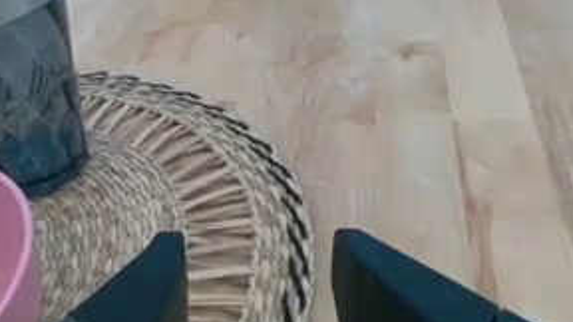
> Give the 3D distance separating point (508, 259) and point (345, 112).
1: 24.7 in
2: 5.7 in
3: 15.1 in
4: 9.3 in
2
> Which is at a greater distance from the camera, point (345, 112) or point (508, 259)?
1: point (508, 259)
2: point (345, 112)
2
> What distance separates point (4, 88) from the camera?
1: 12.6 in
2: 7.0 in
1
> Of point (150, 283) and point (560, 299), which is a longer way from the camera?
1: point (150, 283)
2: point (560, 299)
2
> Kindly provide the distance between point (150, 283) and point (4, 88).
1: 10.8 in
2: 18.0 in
1
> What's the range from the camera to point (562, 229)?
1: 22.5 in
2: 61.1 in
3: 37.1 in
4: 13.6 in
4
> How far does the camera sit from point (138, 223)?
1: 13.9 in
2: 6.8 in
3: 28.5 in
1
